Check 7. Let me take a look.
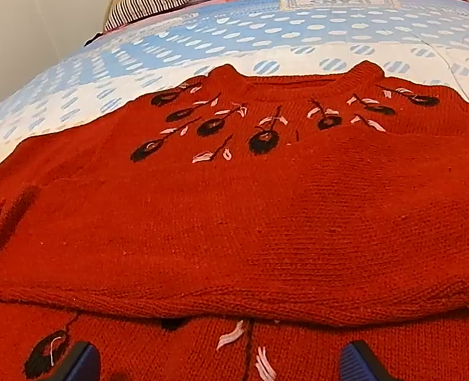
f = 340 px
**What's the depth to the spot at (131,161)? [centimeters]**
24.6

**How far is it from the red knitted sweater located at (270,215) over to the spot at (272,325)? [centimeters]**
5.4

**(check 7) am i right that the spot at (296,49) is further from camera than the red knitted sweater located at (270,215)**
Yep

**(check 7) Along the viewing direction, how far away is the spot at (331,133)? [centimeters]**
19.6

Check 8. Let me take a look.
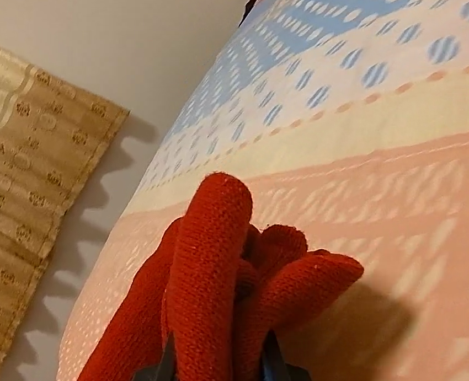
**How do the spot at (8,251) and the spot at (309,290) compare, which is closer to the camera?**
spot at (309,290)

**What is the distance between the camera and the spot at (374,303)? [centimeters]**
15.2

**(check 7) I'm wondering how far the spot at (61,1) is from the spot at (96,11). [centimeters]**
29.2

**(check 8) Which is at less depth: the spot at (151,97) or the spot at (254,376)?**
spot at (254,376)

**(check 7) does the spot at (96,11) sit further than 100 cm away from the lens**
Yep

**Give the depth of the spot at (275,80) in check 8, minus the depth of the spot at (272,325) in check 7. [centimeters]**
34.4

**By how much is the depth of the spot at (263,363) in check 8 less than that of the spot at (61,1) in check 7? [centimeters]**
163.3

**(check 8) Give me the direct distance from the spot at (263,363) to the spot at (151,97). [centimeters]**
187.4

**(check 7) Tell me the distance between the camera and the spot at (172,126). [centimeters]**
28.0

